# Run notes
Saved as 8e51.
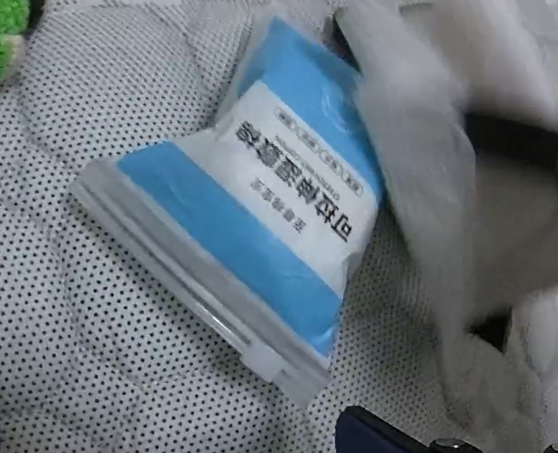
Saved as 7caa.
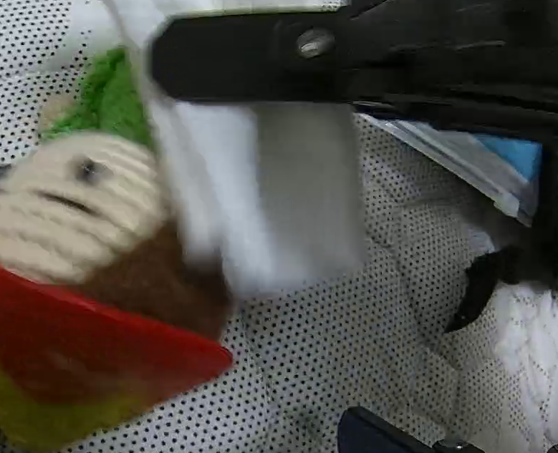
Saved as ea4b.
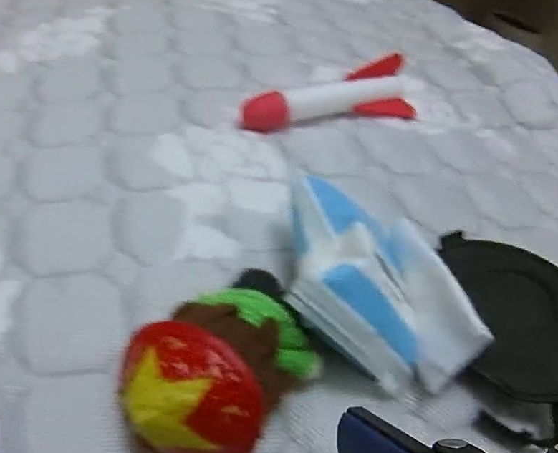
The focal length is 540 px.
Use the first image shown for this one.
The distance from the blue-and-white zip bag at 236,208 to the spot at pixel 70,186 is 5.7cm.
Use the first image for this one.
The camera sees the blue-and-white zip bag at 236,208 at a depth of 17.1cm.
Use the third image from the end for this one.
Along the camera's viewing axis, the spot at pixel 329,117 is 19.3cm out.
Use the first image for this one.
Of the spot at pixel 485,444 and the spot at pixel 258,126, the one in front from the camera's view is the spot at pixel 258,126.
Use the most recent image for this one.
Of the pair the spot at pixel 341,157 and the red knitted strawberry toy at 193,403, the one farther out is the spot at pixel 341,157.
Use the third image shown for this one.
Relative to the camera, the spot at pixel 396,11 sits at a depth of 77.1cm.
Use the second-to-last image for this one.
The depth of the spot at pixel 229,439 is 15.5cm.
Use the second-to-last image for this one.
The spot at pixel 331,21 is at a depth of 8.2cm.
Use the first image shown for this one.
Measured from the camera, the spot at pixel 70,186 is 17.4cm away.
